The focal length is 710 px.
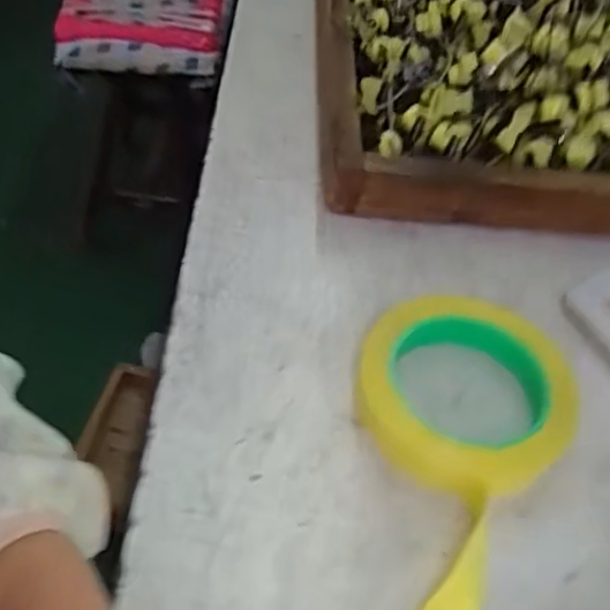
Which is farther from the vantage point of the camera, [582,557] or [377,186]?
[377,186]

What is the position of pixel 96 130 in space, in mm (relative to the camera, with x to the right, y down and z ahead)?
(-568, -472, 1915)

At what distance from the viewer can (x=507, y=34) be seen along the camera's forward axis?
0.468 meters

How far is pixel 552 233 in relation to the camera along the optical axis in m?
0.466

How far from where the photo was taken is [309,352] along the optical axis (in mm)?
388

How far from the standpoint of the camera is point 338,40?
1.873 ft

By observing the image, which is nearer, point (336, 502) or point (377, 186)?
point (336, 502)

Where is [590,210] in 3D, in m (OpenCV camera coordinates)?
(0.176, -0.058, 0.451)

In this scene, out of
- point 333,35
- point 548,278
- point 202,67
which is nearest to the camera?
point 548,278

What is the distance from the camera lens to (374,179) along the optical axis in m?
0.448

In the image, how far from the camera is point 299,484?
33.5 cm

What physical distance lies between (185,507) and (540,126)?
1.053ft

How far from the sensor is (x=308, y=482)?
1.103 ft

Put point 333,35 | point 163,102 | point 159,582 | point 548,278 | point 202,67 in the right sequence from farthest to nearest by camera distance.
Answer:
point 163,102 > point 202,67 > point 333,35 > point 548,278 > point 159,582

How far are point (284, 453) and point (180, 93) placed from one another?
50.80 inches

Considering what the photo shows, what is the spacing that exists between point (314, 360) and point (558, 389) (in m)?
0.123

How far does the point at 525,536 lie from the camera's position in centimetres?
33.0

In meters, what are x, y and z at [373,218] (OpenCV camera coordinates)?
(0.044, -0.056, 0.471)

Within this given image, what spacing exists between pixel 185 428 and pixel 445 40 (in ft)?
1.123

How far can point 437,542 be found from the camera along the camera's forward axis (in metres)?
0.317

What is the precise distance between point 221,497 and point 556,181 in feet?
0.915

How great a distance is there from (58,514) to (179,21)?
3.178 ft

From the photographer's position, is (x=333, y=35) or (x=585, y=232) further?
(x=333, y=35)
